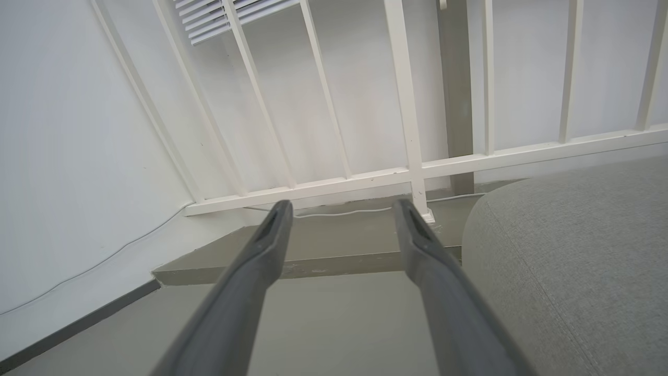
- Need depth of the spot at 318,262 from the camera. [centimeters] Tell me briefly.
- 78.8 cm, roughly.
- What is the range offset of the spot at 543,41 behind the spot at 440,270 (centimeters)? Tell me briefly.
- I'd say 61.5 cm.
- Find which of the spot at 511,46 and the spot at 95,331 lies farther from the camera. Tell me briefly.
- The spot at 95,331 is more distant.
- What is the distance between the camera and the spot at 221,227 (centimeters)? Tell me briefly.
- Approximately 106.7 cm.
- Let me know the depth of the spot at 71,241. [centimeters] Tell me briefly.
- I'd estimate 79.6 cm.
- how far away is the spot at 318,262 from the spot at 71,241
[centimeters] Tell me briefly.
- Around 81.7 cm, point to point.
